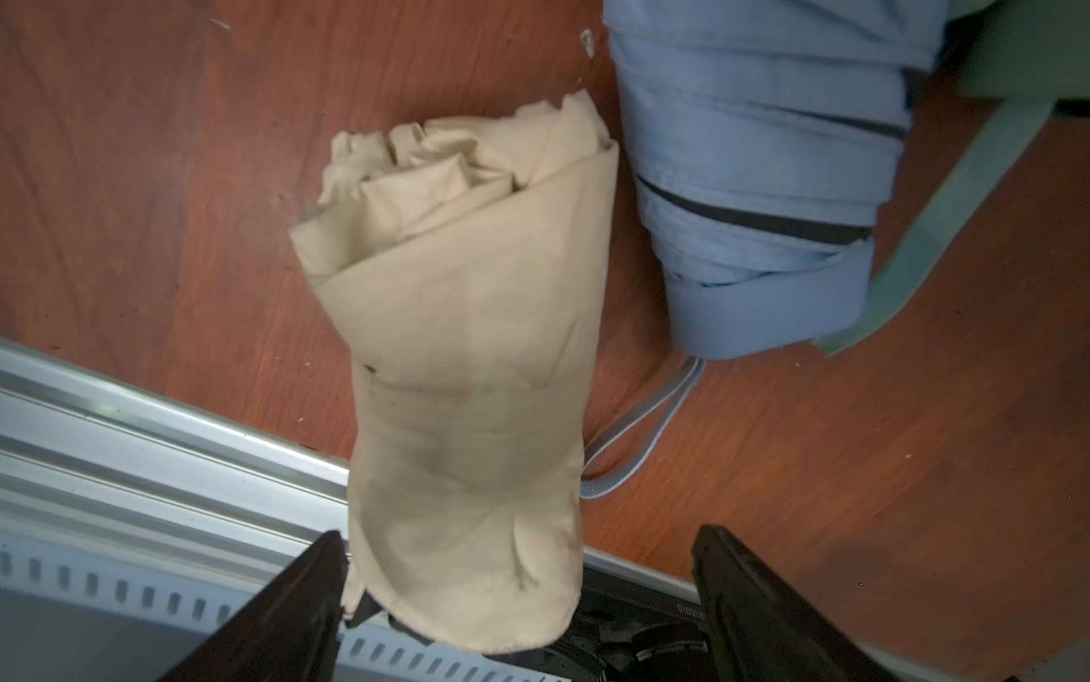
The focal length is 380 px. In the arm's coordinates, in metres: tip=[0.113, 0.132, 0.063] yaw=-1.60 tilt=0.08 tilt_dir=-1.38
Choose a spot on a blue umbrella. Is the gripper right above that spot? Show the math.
Blue umbrella: pixel (762, 195)
Spot straight below the gripper: (527, 547)
Gap right in the picture ≈ 0.057 m
Gap up in the picture ≈ 0.076 m
Picture right, in the arm's axes = (cos(yaw), sin(yaw)) = (cos(-1.60), sin(-1.60)) = (-0.029, -1.000)
Picture up, in the arm's axes = (-sin(yaw), cos(yaw)) = (1.000, -0.029)
Move = gap right × picture right + gap up × picture up = 0.057 × (-0.029, -1.000) + 0.076 × (1.000, -0.029) = (0.074, -0.059) m
Target = tip + move = (0.113, 0.132) + (0.074, -0.059) = (0.187, 0.073) m
Length of the move = √(0.074² + (-0.059)²) = 0.095 m
Lined up (within 0.02 m)? 0.095 ≥ 0.02, so no
